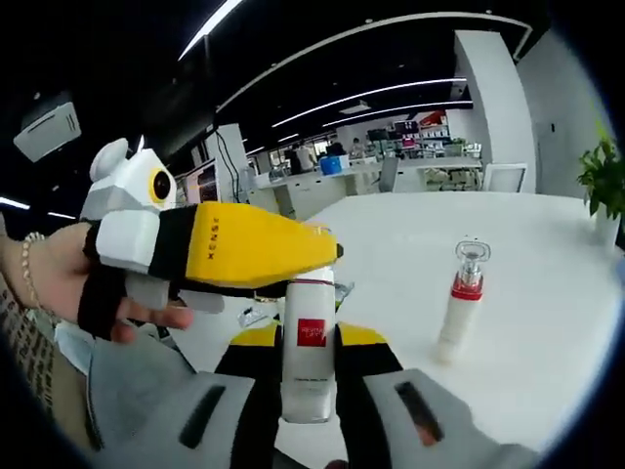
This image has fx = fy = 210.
Operator: The white bottle seen at <310, 352> closer than the pump bottle seen at <461, 303>? Write 1 for yes and 0 for no.
Robot: 1
Operator: Estimate the real-world distance between the white bottle seen at <310, 352> and the pump bottle seen at <461, 303>.
Robot: 17 centimeters
Operator: Say the depth of the spot at <343, 274>.
Robot: 48 centimeters
Operator: What is the Euclidean distance between the spot at <419, 163> and the spot at <230, 219>?
Robot: 273 centimeters
Operator: What's the camera's distance to the spot at <263, 243>?
Robot: 7 centimeters
Operator: Report the depth value at the spot at <245, 274>.
Robot: 6 centimeters
Operator: Estimate how far from the lens the spot at <388, 252> is.
Robot: 52 centimeters
Operator: Please determine whether the spot at <303, 191> is closer to the camera than the spot at <230, 219>. Write 1 for yes and 0 for no.
Robot: 0
